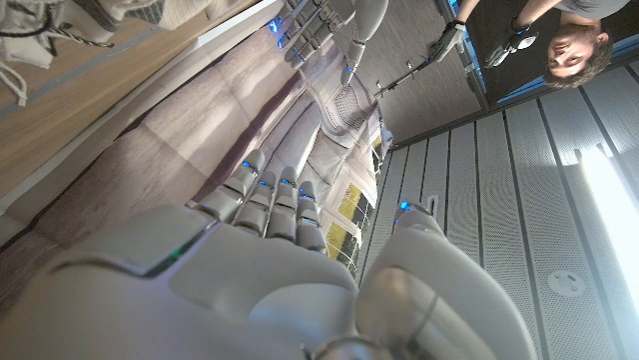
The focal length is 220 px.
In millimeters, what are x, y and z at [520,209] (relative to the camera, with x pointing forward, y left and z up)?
(1282, -1189, -128)

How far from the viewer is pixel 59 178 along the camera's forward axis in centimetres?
39.3

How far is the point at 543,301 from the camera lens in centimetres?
98.6

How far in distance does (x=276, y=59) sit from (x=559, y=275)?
1.487 metres

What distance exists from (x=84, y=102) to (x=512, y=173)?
6.518 feet

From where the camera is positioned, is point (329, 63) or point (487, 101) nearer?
point (329, 63)

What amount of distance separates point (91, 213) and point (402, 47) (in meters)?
1.976

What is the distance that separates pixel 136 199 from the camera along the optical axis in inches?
16.98

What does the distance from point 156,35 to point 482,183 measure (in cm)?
184.5

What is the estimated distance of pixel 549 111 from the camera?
1564 mm

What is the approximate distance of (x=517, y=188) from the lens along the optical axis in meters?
1.369

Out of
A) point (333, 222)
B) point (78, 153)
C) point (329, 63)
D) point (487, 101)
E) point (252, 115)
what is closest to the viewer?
point (78, 153)

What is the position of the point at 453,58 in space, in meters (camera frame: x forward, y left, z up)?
(1.726, -1.079, 0.913)

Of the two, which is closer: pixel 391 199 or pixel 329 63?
pixel 329 63

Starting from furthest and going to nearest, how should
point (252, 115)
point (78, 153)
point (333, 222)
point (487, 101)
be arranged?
point (487, 101) → point (333, 222) → point (252, 115) → point (78, 153)

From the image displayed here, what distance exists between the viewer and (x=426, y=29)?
1579 millimetres

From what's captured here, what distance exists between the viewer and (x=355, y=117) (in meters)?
1.048

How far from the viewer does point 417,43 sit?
1.657m

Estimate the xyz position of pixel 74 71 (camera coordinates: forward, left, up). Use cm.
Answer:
(29.5, 32.1, 14.0)

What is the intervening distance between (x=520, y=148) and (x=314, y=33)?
1830 mm

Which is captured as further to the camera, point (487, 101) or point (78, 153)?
point (487, 101)

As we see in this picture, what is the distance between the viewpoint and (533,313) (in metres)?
0.982

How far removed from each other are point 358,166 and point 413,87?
138.0 centimetres
